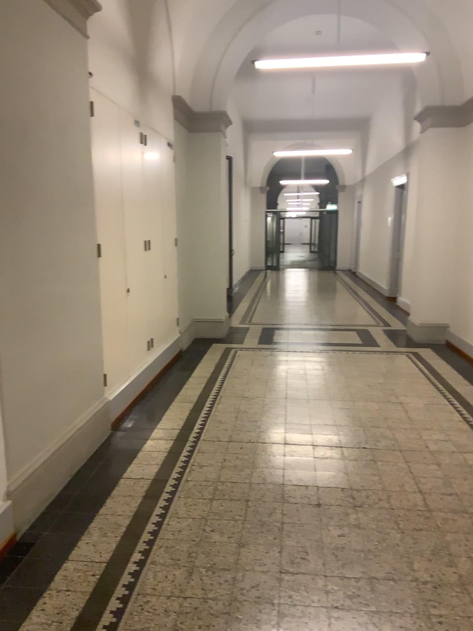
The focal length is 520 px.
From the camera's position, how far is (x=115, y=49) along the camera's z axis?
4.05 m

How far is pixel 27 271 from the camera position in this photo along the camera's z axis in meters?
2.69

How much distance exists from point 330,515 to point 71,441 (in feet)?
5.27

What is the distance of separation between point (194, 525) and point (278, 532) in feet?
1.43

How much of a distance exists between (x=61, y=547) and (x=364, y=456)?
1987 mm

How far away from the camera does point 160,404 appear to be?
453 cm

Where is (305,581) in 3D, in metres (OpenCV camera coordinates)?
(0.31, 1.19, 2.28)

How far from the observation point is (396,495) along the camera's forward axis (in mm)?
3008

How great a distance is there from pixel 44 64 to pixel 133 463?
7.98ft

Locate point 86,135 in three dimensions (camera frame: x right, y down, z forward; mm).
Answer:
(-978, -1133, 3420)

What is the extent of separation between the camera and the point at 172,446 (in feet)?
12.1

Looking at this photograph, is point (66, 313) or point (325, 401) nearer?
point (66, 313)

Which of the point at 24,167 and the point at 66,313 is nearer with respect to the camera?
the point at 24,167

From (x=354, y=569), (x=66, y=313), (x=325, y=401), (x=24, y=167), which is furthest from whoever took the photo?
(x=325, y=401)

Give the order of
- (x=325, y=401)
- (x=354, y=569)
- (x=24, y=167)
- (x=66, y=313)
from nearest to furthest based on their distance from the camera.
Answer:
(x=354, y=569), (x=24, y=167), (x=66, y=313), (x=325, y=401)

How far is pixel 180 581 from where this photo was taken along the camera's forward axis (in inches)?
90.0

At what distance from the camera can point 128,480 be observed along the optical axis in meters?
3.18

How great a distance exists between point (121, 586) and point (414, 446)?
2.26m

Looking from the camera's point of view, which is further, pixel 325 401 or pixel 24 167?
pixel 325 401

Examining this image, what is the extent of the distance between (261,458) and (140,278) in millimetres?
2097

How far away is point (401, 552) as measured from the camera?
2480 millimetres

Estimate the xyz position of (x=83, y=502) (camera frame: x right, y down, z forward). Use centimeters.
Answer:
(-85, 108, 291)

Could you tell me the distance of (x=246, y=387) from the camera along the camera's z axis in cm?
498
